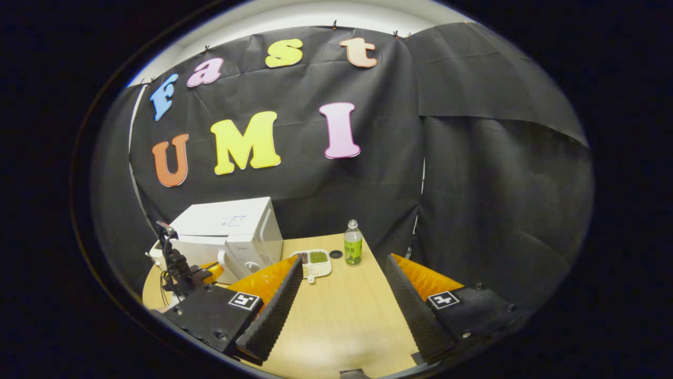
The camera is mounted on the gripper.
[INFO] closest to lens, pixel [459, 228] or pixel [234, 247]: pixel [234, 247]
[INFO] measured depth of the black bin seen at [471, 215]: not in view
[INFO] pixel of the table: [342, 316]
